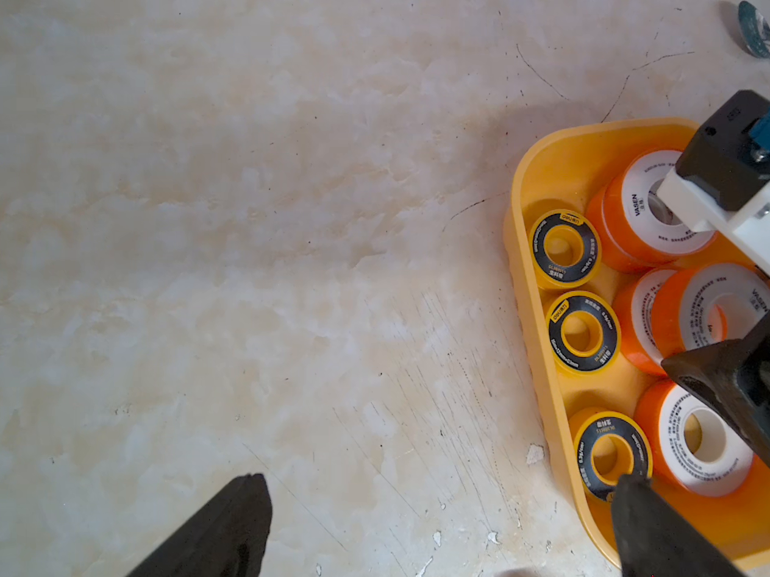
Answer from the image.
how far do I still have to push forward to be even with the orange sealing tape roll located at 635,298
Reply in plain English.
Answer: Depth-wise, along the approach, the orange sealing tape roll located at 635,298 lies in front of the fingers by 6.9 inches.
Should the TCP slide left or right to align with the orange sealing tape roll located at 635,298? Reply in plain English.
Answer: The lateral correction needed for the orange sealing tape roll located at 635,298 is to the right.
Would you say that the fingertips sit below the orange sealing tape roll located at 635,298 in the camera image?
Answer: Yes.
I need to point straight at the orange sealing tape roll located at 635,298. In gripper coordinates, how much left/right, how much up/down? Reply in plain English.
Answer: Aligning the claw with the orange sealing tape roll located at 635,298 in the gripper frame takes 5.4 inches right and 2.0 inches down.
